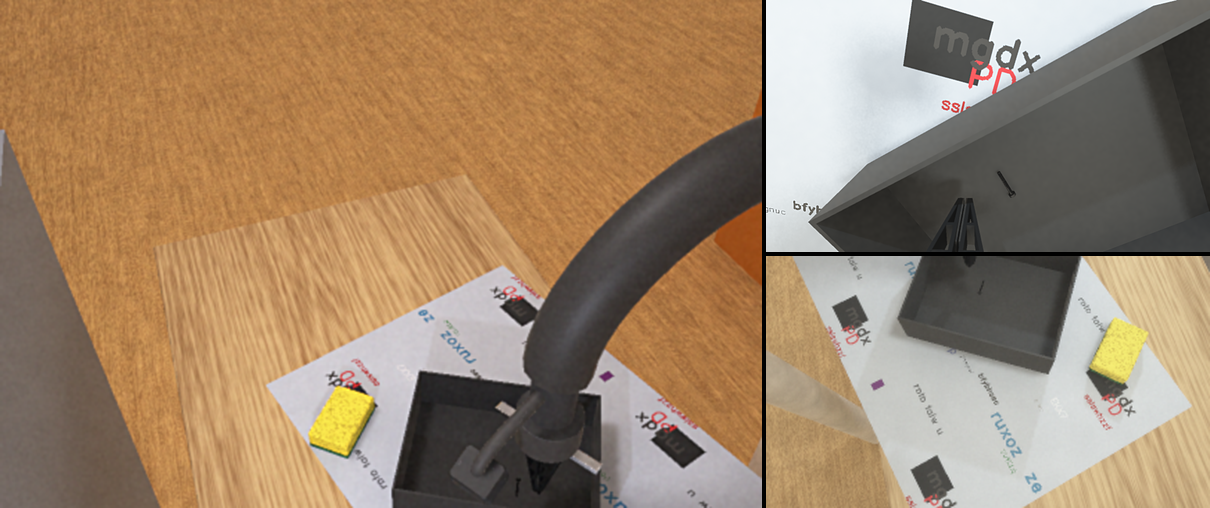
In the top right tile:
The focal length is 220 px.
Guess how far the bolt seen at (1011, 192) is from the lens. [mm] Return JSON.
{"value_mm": 179}
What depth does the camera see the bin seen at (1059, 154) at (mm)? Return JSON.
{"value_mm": 171}
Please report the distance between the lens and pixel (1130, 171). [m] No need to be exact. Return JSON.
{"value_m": 0.18}
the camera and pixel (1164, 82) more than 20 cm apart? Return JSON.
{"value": false}
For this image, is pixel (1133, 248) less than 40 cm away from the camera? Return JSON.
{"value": true}
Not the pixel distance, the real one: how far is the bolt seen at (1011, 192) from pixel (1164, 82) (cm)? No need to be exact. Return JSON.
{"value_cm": 13}
